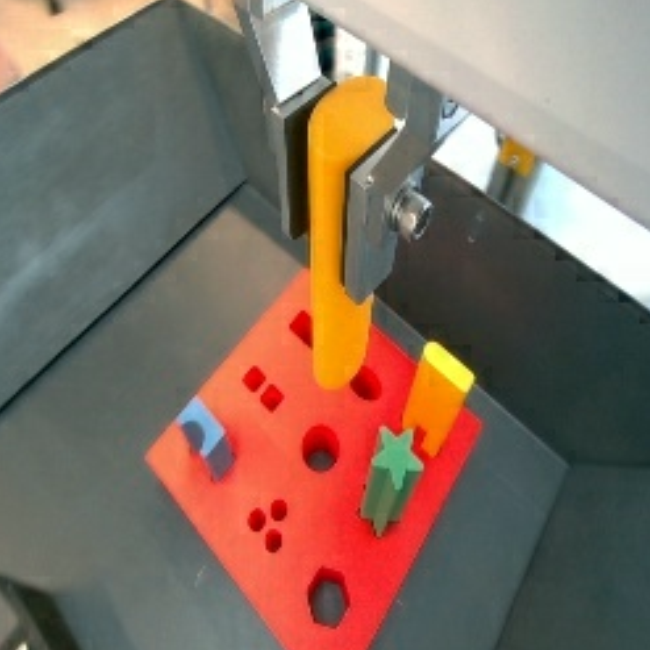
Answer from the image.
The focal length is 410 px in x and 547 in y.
<question>Estimate how far from the lens the point at [517, 409] is.
a: 46 centimetres b: 21 centimetres c: 98 centimetres</question>
<answer>a</answer>
<question>The point at [567, 425] nearer to the lens than the point at [330, 275]?
a: No b: Yes</question>
<answer>a</answer>
<question>Check if the point at [232, 590] is closer to camera than the point at [509, 109].
a: Yes b: No</question>
<answer>b</answer>
<question>i need the depth for the point at [285, 398]
a: 21 centimetres b: 41 centimetres</question>
<answer>b</answer>
<question>From the point at [232, 590], how far is the point at [567, 425]?
a: 76 centimetres b: 35 centimetres</question>
<answer>b</answer>
<question>So how far away from us is the point at [393, 14] in this picture?
a: 2 centimetres b: 7 centimetres c: 13 centimetres d: 4 centimetres</question>
<answer>b</answer>
<question>how far apart the point at [517, 409] and the point at [285, 398]
a: 7 centimetres b: 4 centimetres c: 26 centimetres d: 13 centimetres</question>
<answer>c</answer>
